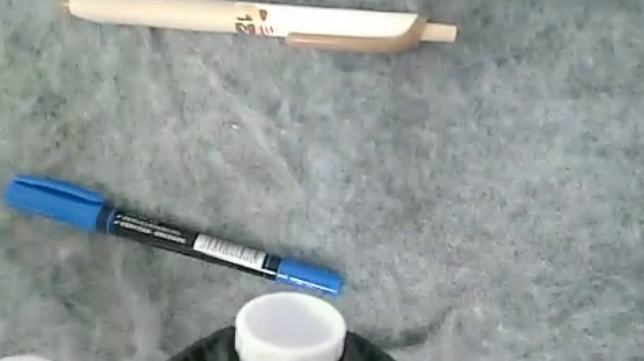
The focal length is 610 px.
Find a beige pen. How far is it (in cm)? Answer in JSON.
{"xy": [261, 21], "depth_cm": 21.8}
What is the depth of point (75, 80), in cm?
24.5
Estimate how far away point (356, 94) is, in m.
0.229
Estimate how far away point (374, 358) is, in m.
0.121
